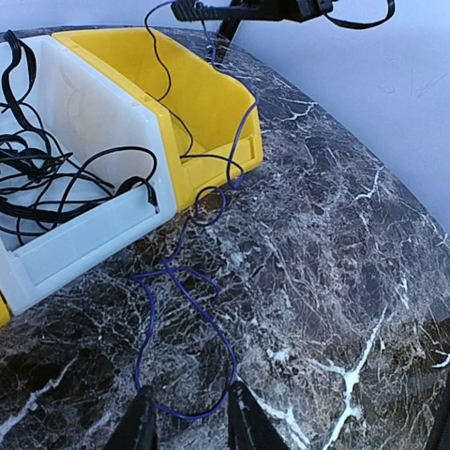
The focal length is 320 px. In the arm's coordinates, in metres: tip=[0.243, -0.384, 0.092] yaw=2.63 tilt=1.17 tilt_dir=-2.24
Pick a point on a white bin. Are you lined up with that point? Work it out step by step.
White bin: at (88, 112)
Where the gripper would land if it went straight down: (142, 421)
Gap right in the picture ≈ -0.068 m
Gap up in the picture ≈ 0.180 m
Picture right, in the arm's axes = (cos(yaw), sin(yaw)) = (cos(2.63), sin(2.63)) = (-0.872, 0.490)
Picture up, in the arm's axes = (-sin(yaw), cos(yaw)) = (-0.490, -0.872)
Move = gap right · picture right + gap up · picture up = -0.068 · (-0.872, 0.490) + 0.180 · (-0.490, -0.872) = (-0.029, -0.190) m
Target = tip + move = (0.243, -0.384) + (-0.029, -0.190) = (0.214, -0.574) m
Distance to move = √((-0.029)² + (-0.190)²) = 0.192 m
Lined up (within 0.02 m)? 0.192 ≥ 0.02, so no
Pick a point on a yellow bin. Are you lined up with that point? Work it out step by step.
Yellow bin: at (209, 100)
Where the gripper would land if it went straight down: (142, 421)
Gap right in the picture ≈ 0.029 m
Gap up in the picture ≈ 0.256 m
Picture right, in the arm's axes = (cos(yaw), sin(yaw)) = (cos(2.63), sin(2.63)) = (-0.872, 0.490)
Picture up, in the arm's axes = (-sin(yaw), cos(yaw)) = (-0.490, -0.872)
Move = gap right · picture right + gap up · picture up = 0.029 · (-0.872, 0.490) + 0.256 · (-0.490, -0.872) = (-0.151, -0.209) m
Target = tip + move = (0.243, -0.384) + (-0.151, -0.209) = (0.092, -0.593) m
Distance to move = √((-0.151)² + (-0.209)²) = 0.258 m
Lined up (within 0.02 m)? 0.258 ≥ 0.02, so no
